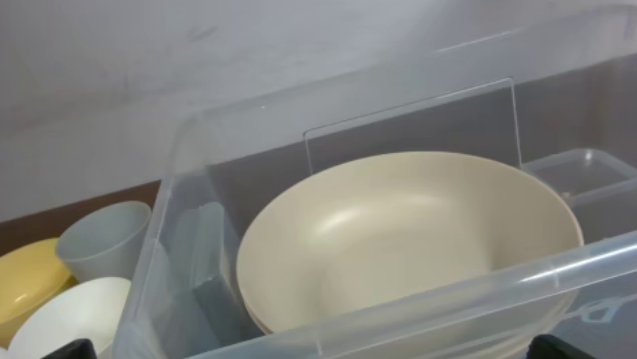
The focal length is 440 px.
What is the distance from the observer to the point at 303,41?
566 millimetres

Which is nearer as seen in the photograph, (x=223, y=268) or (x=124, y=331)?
(x=124, y=331)

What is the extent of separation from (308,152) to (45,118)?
0.381 metres

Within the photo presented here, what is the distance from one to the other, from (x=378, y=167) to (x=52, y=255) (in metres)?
0.324

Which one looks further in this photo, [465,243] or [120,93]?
[120,93]

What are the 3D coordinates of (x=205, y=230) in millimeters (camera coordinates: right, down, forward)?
(-73, 33, 284)

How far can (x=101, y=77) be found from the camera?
552mm

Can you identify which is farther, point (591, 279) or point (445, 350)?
point (445, 350)

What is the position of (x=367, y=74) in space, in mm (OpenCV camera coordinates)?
(41, -88, 380)

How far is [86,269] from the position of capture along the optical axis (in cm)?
32.6

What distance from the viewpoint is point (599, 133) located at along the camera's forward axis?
0.426 meters

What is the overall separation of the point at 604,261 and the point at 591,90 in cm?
33.2

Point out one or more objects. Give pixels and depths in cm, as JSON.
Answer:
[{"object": "cream bowl", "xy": [412, 236], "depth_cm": 33.6}]

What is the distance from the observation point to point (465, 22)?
1.919 ft

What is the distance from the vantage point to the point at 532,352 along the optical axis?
0.301 ft

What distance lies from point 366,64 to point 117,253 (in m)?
0.396

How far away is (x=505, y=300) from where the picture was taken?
14.1cm

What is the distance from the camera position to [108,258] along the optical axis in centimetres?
32.3
